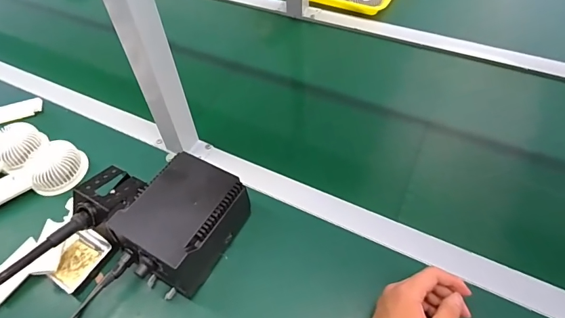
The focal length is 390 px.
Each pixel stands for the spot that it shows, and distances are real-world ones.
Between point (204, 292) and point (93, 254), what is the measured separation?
163mm

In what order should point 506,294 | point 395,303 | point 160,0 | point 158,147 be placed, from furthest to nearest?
point 160,0
point 158,147
point 506,294
point 395,303

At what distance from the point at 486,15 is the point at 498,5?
96 millimetres

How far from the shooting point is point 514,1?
176.1 centimetres

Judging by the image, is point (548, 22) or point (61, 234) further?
point (548, 22)

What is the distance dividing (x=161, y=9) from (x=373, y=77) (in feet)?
1.768

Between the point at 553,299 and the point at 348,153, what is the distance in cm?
37.1

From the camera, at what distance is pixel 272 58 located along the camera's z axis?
965mm

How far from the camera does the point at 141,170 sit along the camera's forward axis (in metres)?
0.616

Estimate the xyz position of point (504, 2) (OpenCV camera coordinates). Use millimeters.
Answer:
(1012, -723, 1804)

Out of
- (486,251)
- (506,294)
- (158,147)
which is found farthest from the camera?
(486,251)

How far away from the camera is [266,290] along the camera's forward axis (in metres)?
0.502

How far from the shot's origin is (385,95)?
0.917m

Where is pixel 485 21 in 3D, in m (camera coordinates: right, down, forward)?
(1.020, -0.698, 1.991)

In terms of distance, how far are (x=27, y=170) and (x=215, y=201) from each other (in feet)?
1.096

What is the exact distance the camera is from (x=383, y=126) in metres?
0.692

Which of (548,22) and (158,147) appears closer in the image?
(158,147)

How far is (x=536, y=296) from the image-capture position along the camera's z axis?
0.512 meters

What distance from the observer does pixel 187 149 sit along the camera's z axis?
61.7 cm

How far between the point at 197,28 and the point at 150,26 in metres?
0.543

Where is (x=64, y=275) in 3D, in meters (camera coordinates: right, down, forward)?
(-0.286, 0.151, 0.507)

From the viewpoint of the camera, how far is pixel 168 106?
0.541 metres

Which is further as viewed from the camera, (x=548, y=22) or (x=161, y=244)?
(x=548, y=22)
